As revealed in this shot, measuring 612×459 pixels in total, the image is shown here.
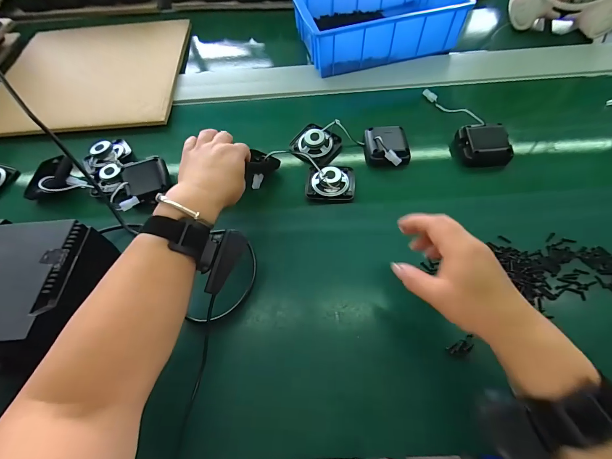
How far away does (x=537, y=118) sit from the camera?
741 millimetres

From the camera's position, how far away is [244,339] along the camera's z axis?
38.9cm

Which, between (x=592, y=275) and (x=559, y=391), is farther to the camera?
(x=592, y=275)

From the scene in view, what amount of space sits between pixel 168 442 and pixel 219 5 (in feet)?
2.775

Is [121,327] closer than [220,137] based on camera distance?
Yes

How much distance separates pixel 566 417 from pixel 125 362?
327 millimetres

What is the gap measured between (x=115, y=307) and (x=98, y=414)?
74 millimetres

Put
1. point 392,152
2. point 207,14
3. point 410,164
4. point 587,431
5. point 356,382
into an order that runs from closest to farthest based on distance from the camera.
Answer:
point 587,431, point 356,382, point 392,152, point 410,164, point 207,14

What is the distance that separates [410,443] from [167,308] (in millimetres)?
309

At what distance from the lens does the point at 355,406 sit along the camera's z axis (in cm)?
38.2

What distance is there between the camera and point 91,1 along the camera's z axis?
73.1cm

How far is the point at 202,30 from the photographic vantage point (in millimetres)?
781

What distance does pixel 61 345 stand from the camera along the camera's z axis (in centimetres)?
23.0

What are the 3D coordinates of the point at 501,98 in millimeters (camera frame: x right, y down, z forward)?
(499, -335, 779)

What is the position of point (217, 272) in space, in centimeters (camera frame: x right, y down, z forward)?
(-9.4, 4.6, 32.3)

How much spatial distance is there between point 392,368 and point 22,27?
1024 mm

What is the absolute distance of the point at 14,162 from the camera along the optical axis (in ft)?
2.030

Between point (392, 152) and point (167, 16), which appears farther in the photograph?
point (167, 16)

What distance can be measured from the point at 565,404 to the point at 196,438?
1.075ft

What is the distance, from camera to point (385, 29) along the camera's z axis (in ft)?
1.750

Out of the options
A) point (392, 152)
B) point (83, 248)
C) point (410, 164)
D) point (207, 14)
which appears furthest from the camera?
point (207, 14)

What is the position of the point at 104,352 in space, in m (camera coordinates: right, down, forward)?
(-0.150, 0.092, 0.228)

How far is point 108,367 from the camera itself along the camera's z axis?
0.749 ft
